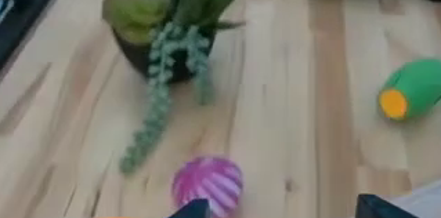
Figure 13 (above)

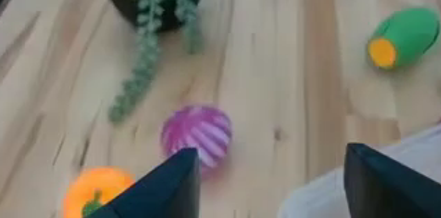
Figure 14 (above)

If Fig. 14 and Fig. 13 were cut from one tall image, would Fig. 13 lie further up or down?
Up
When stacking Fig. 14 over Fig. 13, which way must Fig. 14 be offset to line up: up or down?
Down
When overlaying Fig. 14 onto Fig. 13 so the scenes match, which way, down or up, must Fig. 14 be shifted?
Down
